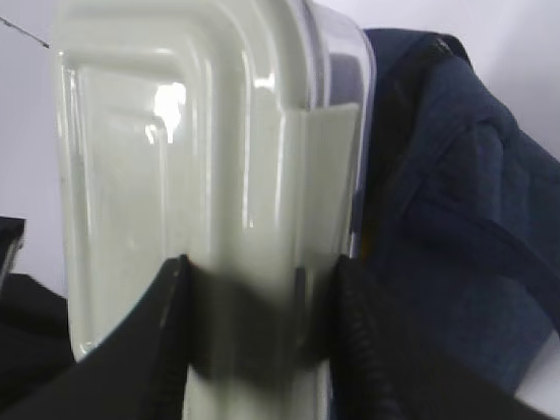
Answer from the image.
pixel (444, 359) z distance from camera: 7.8cm
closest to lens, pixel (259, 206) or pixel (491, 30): pixel (259, 206)
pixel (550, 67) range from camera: 35.4cm
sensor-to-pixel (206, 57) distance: 9.6cm
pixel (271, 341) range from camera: 10.5cm
